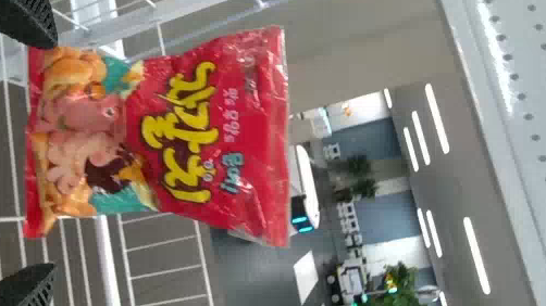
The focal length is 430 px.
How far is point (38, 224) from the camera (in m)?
0.33
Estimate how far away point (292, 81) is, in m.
1.64
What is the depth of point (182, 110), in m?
0.31
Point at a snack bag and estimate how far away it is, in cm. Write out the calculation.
Location: (180, 135)
Opposite edges: (27, 137), (286, 137)
Size in the image = 286 - 27 = 259 px
Real size: about 20.0 cm
Distance from the camera = focal length * real size / size in the image = 430 * 20.0 / 259 = 33.2 cm
